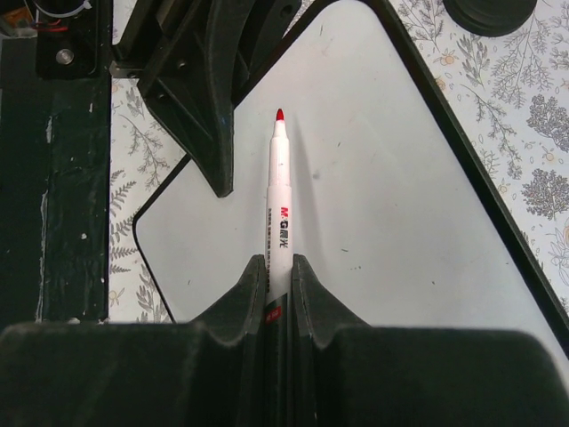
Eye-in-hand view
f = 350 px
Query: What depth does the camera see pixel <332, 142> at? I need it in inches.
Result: Approximately 6.4 inches.
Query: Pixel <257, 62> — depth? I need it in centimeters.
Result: I'd say 19.7 centimeters.
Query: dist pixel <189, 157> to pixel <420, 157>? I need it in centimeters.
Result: I'd say 16.2 centimeters.
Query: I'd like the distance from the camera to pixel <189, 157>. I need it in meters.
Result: 0.245 meters or so.
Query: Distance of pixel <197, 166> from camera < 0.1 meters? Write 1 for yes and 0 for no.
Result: 0
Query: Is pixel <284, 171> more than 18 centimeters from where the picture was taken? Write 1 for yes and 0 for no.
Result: 0
